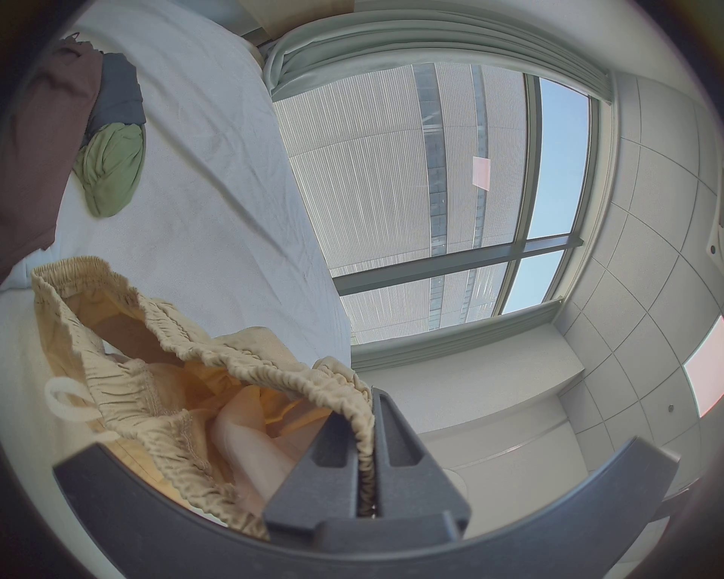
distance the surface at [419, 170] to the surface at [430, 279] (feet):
2.8
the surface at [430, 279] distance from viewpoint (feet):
5.1
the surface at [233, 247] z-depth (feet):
1.3
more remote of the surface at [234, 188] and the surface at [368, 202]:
surface at [368, 202]
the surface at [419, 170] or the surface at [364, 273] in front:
surface at [419, 170]
